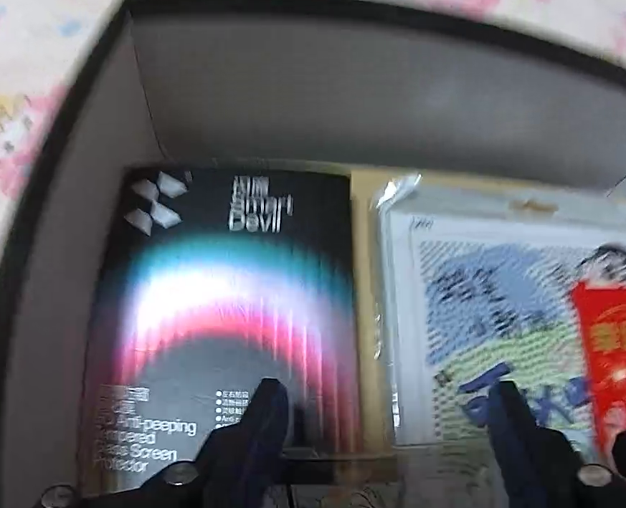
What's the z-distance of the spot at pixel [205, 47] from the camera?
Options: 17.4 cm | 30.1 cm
17.4 cm
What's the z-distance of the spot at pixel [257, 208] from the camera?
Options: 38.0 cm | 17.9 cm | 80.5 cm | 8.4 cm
17.9 cm
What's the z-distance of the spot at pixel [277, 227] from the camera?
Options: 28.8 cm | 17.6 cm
17.6 cm
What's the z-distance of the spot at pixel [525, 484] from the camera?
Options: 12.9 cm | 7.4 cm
7.4 cm
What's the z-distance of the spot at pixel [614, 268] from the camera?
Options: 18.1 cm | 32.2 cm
18.1 cm
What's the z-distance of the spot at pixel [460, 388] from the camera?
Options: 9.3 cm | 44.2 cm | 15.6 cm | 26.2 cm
15.6 cm
